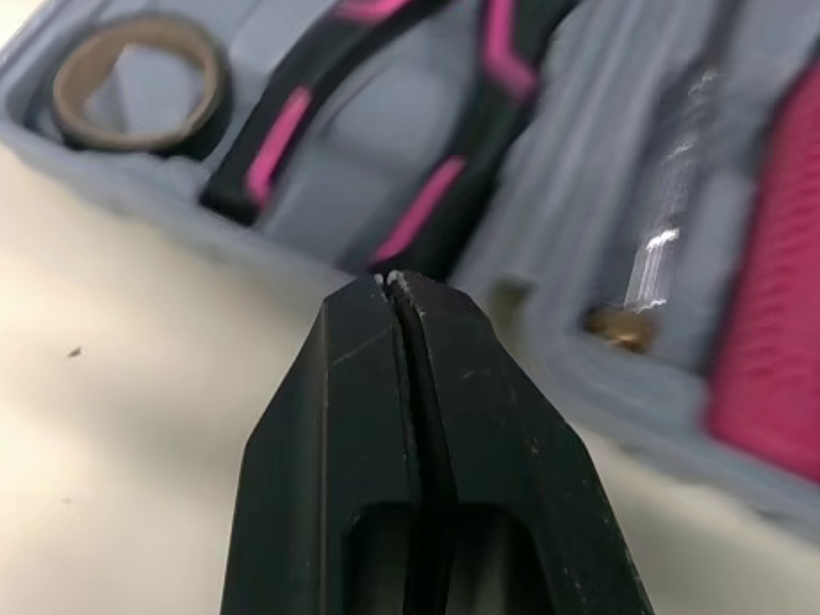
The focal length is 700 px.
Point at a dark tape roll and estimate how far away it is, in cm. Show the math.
Pixel: (172, 34)
Opposite edges: (56, 76), (230, 89)
Apparent size = √((230 − 56)² + (89 − 76)²) = 174 px
Real size ≈ 4.1 cm
Depth = focal length × real size / apparent size = 700 × 4.1 / 174 = 16.5 cm
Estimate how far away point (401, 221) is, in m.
0.144
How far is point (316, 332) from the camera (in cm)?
7.9
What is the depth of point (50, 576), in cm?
12.4
